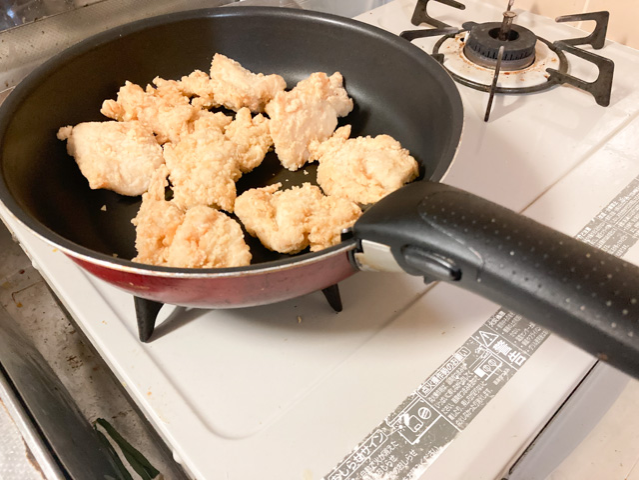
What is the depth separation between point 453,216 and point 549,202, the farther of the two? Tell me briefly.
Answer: By about 0.148m.
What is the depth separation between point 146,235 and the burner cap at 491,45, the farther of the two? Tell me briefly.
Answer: By about 0.167m.
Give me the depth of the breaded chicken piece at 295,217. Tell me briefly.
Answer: Close to 0.406m.
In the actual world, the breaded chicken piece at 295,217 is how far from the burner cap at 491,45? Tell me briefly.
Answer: It's about 0.254m.
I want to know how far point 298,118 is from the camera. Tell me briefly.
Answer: About 0.463m from the camera.
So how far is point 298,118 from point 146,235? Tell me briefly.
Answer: 0.132m
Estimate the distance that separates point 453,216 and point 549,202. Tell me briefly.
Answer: Close to 0.174m.
